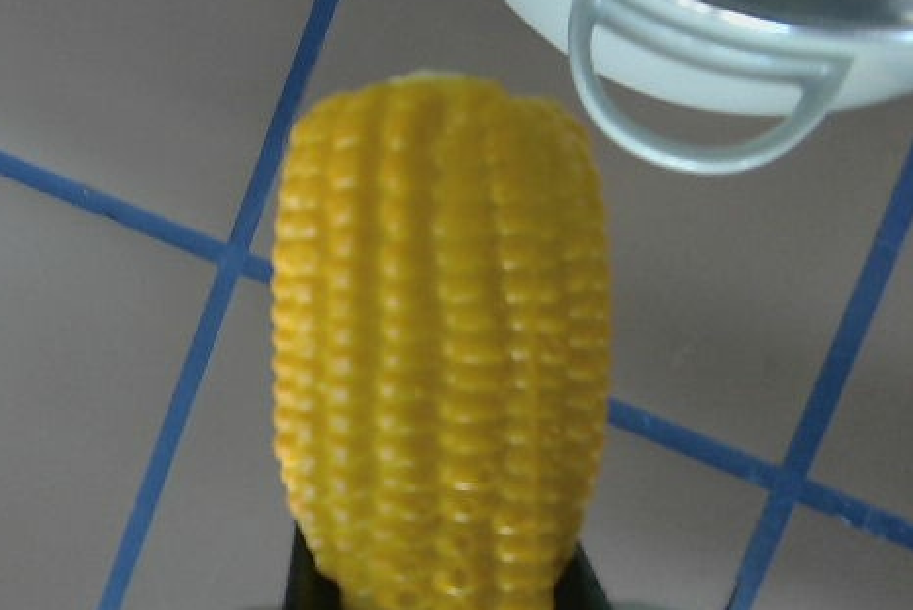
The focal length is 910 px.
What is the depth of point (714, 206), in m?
0.35
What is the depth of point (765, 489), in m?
0.35
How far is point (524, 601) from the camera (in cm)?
13.1
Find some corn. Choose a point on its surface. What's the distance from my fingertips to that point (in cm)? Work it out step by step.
Where the fingertips would meet: at (428, 566), depth ≈ 16.0 cm
Corn: at (441, 261), depth ≈ 13.0 cm
Ahead = object depth − fingertip depth = 13.0 − 16.0 = -3.0 cm
Right of the fingertips ≈ 0.0 cm
Down from the fingertips ≈ -5.5 cm
Distance = √(ahead² + right² + down²) = √((-3.0)² + 0.0² + (-5.5)²) = 6.3 cm
